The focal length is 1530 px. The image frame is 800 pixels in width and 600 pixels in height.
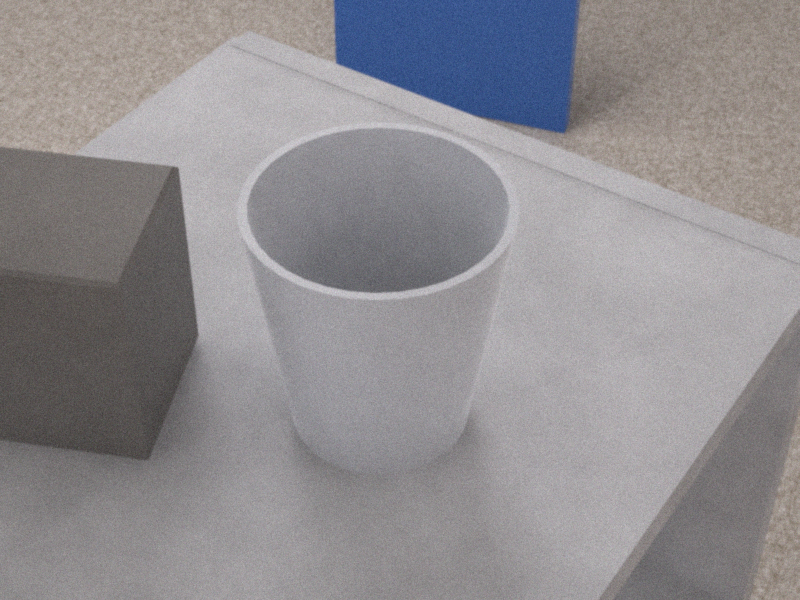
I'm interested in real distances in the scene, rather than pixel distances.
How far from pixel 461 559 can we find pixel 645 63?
2.576 meters

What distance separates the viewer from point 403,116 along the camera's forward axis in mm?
650

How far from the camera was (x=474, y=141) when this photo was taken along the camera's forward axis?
637mm

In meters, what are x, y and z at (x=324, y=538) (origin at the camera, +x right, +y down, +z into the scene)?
(-0.024, 0.075, 0.482)

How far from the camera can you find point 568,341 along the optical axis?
548mm

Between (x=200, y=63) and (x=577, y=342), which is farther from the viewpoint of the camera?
(x=200, y=63)

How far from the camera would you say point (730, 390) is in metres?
0.530

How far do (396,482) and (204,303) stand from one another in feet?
0.366

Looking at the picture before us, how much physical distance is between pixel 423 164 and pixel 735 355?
136mm

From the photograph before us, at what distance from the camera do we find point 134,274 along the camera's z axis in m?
0.464

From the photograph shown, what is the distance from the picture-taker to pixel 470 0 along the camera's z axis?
266.2 centimetres

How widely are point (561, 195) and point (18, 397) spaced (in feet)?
0.762

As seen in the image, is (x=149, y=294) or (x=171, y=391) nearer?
(x=149, y=294)

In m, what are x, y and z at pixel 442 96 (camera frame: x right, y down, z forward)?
(0.078, -0.374, 2.816)

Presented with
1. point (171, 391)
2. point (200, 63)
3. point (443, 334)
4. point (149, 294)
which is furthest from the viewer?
point (200, 63)

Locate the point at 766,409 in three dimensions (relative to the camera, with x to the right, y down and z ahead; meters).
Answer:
(0.151, 0.045, 0.632)

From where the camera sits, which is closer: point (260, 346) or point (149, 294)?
point (149, 294)

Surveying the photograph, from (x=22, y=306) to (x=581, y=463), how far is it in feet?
0.611

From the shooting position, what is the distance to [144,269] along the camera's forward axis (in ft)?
1.554

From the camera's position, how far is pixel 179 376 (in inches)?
20.83

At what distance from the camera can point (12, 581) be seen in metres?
0.469

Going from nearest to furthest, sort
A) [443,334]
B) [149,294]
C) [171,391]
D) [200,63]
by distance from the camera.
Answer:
[443,334] < [149,294] < [171,391] < [200,63]

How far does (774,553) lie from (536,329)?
63.89 inches
